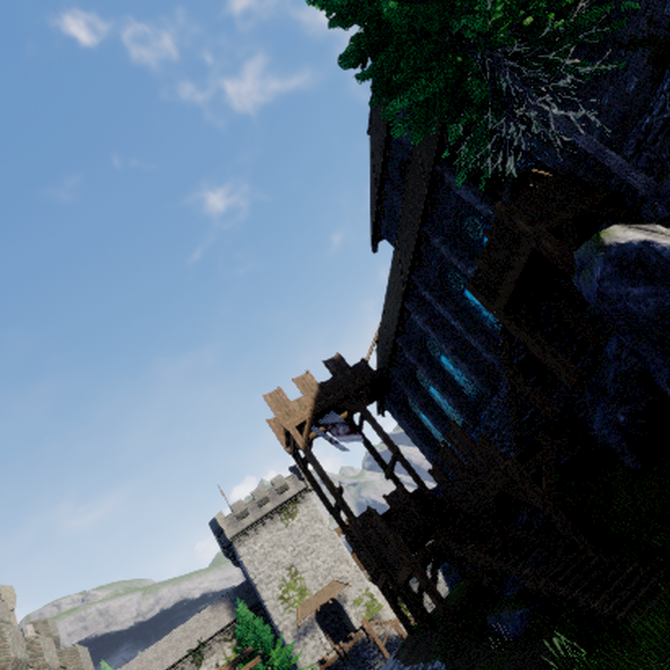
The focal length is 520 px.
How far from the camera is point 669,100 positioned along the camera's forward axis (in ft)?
36.4

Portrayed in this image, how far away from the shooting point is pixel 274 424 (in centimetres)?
3132

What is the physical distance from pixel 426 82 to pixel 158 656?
194 ft

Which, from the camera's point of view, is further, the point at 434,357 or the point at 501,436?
the point at 434,357

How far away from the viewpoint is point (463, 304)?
21.7 m

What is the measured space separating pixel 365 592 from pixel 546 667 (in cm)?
4495

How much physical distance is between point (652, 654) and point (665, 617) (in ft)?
7.37

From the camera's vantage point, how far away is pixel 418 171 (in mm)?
21055

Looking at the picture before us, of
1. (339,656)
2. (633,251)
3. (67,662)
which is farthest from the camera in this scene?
(339,656)

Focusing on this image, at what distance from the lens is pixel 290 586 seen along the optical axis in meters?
55.0

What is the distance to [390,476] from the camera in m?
29.5

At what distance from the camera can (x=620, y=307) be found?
8948 mm

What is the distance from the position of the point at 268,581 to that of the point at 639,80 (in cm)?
5505

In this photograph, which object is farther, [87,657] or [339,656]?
[339,656]

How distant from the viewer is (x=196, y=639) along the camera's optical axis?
54242mm

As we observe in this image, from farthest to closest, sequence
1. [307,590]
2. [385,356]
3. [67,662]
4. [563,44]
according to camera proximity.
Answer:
1. [307,590]
2. [385,356]
3. [67,662]
4. [563,44]

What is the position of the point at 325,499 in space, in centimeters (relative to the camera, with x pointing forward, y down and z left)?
(2869, 873, 47)

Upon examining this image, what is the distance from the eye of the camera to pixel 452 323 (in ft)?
73.2

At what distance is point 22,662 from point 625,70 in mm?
25720

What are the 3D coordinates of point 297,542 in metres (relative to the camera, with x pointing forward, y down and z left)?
(57.39, 21.88, 3.89)

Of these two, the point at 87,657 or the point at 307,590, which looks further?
the point at 307,590

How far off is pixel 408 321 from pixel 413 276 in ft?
12.0

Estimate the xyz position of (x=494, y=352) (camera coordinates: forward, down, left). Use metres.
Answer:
(21.12, 0.66, -6.51)
